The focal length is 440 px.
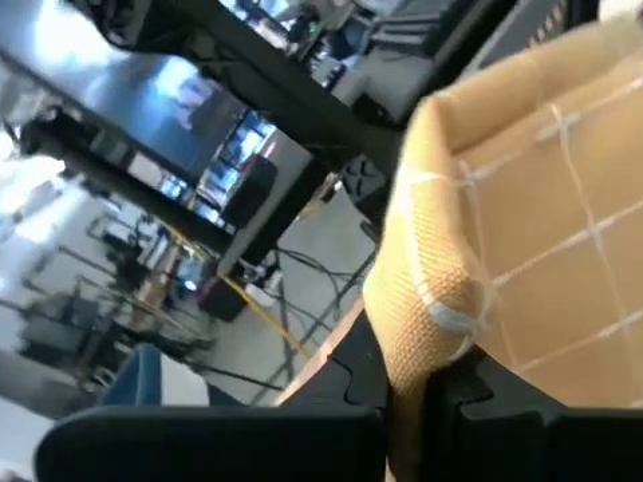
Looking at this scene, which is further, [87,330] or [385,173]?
[87,330]

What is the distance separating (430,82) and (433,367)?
0.730 meters

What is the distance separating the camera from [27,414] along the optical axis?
3472 millimetres

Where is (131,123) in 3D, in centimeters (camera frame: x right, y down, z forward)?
(-29.1, -18.1, 69.5)

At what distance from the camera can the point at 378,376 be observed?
6.6 centimetres

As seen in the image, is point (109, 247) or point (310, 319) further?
point (109, 247)

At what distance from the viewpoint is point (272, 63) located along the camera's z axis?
1.093ft

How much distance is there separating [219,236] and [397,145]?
59.2 cm

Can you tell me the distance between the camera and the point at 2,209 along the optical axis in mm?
3835

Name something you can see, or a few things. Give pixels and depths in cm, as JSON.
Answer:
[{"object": "yellow towel", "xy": [427, 340], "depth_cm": 7.0}]

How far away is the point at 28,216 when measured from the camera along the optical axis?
388.6 centimetres

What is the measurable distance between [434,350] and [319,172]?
71.2cm

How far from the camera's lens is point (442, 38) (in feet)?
2.369

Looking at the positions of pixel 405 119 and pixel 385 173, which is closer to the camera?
pixel 385 173

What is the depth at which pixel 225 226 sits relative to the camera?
895 millimetres

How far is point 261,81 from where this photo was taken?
1.073 feet

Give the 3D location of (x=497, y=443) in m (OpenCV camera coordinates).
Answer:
(0.020, 0.023, 0.046)

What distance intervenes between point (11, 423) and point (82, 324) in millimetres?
855
